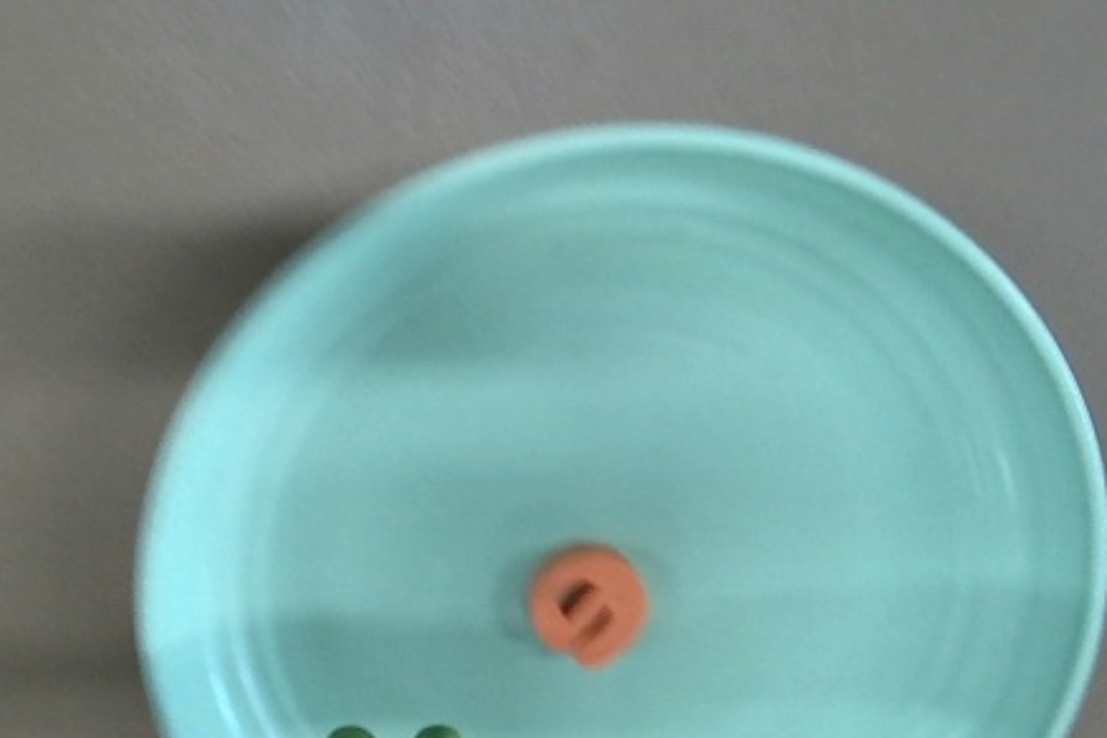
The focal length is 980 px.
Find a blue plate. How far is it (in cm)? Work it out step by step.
Location: (713, 355)
Opposite edges: (169, 427), (1102, 608)
Size in pixels = √((1102 - 169)² + (608 - 427)²) = 950 px
Actual size ≈ 19.2 cm
Depth = focal length · actual size / size in pixels = 980 · 19.2 / 950 = 19.8 cm
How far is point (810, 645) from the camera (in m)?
0.22
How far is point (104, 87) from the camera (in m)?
0.19
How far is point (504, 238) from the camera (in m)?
0.19
